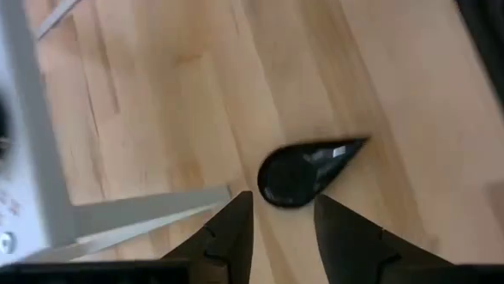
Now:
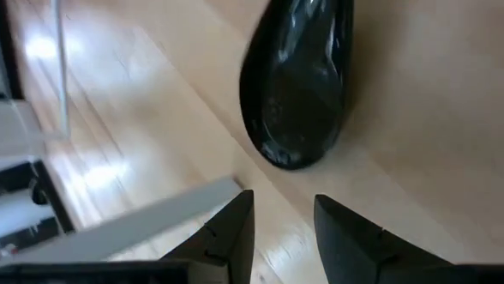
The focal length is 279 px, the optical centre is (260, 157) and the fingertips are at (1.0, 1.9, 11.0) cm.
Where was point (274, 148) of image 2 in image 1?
[271, 192]
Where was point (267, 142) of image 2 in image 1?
[268, 188]
